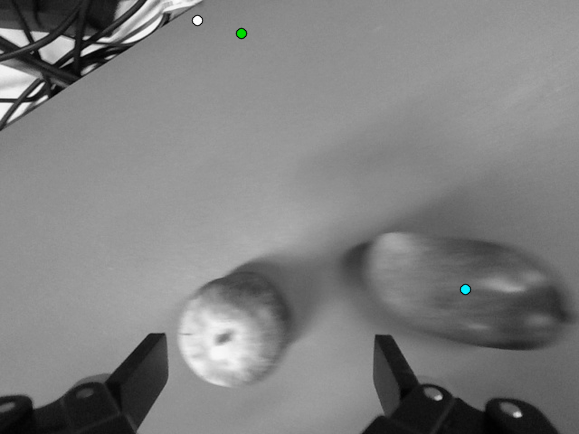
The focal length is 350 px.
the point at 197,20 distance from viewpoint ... 0.27 m.
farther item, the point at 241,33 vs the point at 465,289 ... The point at 241,33.
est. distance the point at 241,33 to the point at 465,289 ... 0.24 m.
